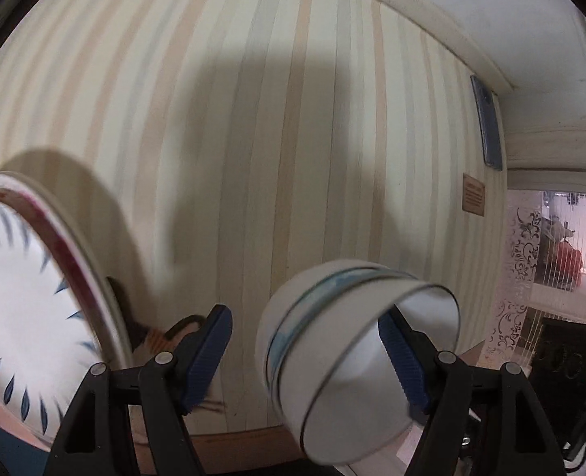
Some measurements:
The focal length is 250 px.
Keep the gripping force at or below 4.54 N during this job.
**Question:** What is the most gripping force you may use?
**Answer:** 4.54 N

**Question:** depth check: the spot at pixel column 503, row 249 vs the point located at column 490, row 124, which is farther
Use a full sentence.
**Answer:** Depth comparison of the spot at pixel column 503, row 249 and the point located at column 490, row 124: the farther is the spot at pixel column 503, row 249.

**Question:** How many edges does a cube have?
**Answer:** 12 edges

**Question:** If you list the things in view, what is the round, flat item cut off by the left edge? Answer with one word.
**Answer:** Plate

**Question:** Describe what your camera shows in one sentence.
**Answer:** Black gripper fingers are at a pale, shiny, rounded cup or bowl on a striped wooden-looking surface, with part of a patterned plate at the left.

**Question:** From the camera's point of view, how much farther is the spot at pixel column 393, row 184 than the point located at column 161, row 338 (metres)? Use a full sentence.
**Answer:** The difference in camera distance, the spot at pixel column 393, row 184 minus the point located at column 161, row 338, is 0.062 m.

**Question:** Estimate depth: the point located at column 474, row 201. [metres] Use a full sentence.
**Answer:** From where the picture was taken, the point located at column 474, row 201 is about 0.270 m away.

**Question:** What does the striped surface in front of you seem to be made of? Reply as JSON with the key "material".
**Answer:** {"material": "wood"}

